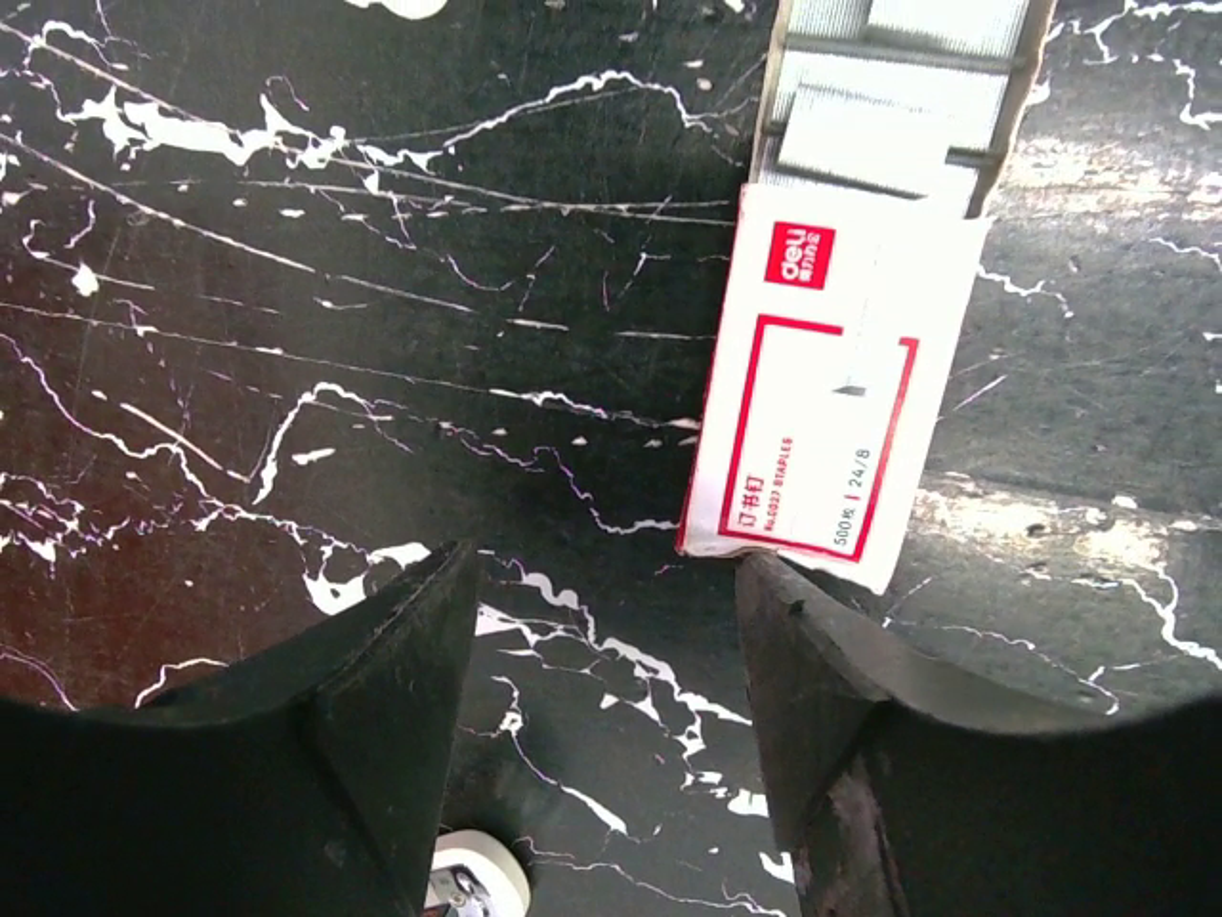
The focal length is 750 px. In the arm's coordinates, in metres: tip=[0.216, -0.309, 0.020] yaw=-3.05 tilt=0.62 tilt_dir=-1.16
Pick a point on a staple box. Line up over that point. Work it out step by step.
Staple box: pixel (821, 409)
Spot straight below the gripper: (614, 545)
Error right in the image ≈ 0.038 m
Error up in the image ≈ 0.034 m
Image right, in the arm's axes = (cos(yaw), sin(yaw)) = (cos(-3.05), sin(-3.05)) = (-0.996, -0.091)
Image up, in the arm's axes = (-sin(yaw), cos(yaw)) = (0.091, -0.996)
Move = error right * image right + error up * image up = 0.038 * (-0.996, -0.091) + 0.034 * (0.091, -0.996) = (-0.035, -0.037) m
New position = tip + move = (0.216, -0.309) + (-0.035, -0.037) = (0.181, -0.346) m
Distance to move = sqrt((-0.035)^2 + (-0.037)^2) = 0.051 m
Lined up already (within 0.02 m)? 0.051 >= 0.02, so no
